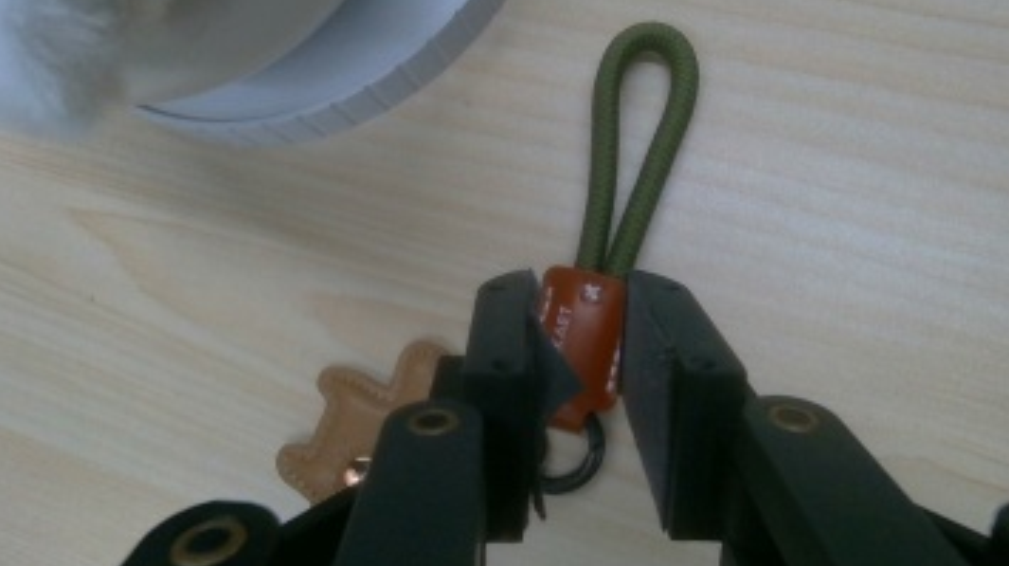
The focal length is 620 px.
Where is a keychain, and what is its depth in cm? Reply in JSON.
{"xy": [584, 294], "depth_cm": 14.7}
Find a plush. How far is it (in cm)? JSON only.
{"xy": [35, 1], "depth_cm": 6.9}
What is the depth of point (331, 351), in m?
0.179
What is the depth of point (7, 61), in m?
0.072
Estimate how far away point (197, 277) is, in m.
0.188
